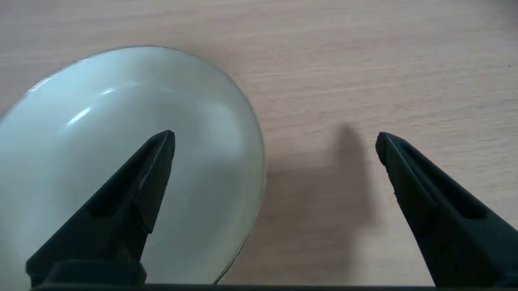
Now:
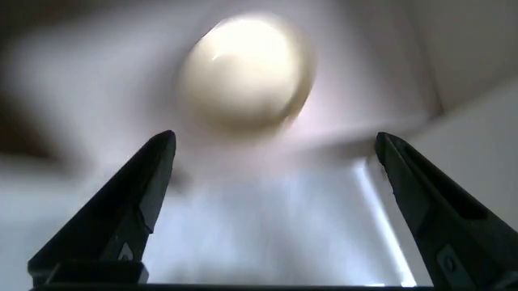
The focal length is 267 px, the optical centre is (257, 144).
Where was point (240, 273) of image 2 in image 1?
out of view
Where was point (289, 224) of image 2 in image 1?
out of view
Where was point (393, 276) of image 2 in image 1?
out of view
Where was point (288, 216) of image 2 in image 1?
out of view
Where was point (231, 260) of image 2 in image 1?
out of view
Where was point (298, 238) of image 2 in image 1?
out of view
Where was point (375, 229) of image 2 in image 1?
out of view
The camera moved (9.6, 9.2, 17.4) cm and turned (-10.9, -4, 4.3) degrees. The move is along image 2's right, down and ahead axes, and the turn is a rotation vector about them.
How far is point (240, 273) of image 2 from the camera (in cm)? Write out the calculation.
In image 1: out of view, so can't triangulate
Depth ≈ 65.1 cm
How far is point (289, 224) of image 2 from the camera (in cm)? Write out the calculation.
In image 1: out of view, so can't triangulate
Depth ≈ 64.7 cm
